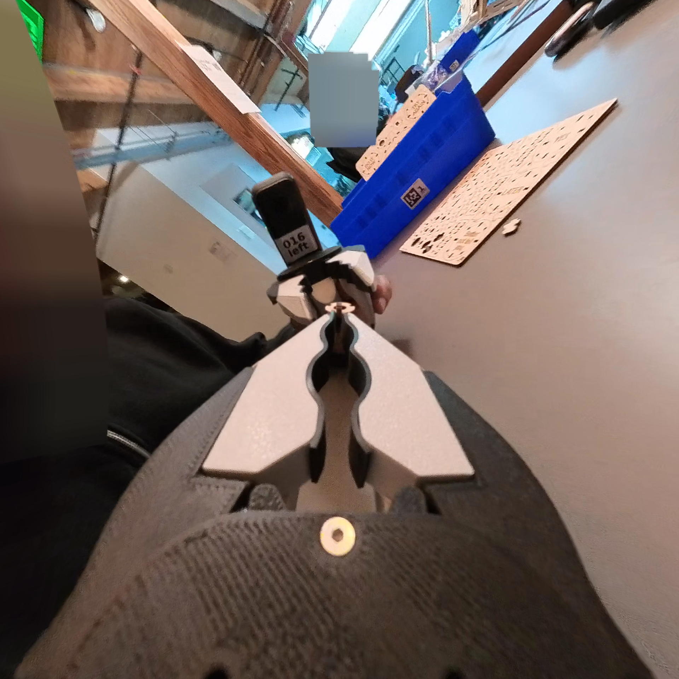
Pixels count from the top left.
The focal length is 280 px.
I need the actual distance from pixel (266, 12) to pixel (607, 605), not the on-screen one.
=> 708.2 cm
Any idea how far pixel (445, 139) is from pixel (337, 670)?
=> 54.6 cm
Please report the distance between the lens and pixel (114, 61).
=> 310.4 cm
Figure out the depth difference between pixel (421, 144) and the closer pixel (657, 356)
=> 31.9 cm
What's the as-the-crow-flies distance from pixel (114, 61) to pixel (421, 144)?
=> 461.0 cm
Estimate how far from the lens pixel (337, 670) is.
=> 3.7 cm
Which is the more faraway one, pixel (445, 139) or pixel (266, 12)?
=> pixel (266, 12)
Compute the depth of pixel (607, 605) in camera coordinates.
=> 8.7 cm
